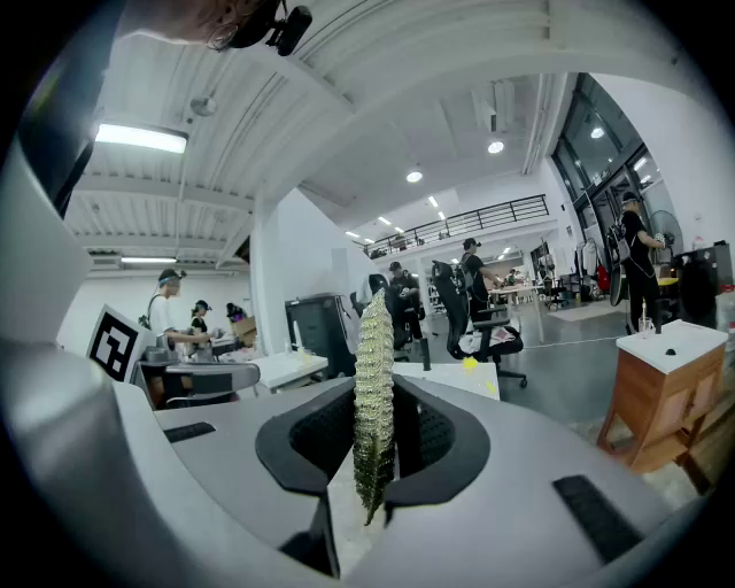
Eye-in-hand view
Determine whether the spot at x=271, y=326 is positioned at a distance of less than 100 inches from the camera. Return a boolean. true
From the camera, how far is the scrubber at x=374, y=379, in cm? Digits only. 7.7
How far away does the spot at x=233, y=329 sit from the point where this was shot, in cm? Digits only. 236.1
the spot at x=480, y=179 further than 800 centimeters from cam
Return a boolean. false
